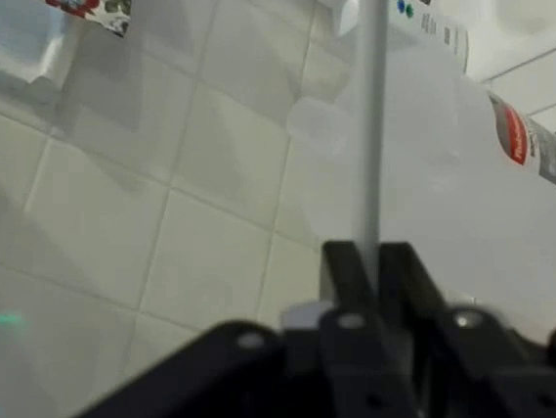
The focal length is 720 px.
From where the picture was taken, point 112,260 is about 0.581 m away.
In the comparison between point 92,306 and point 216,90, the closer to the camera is point 92,306.
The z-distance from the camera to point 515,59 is 0.679 m.
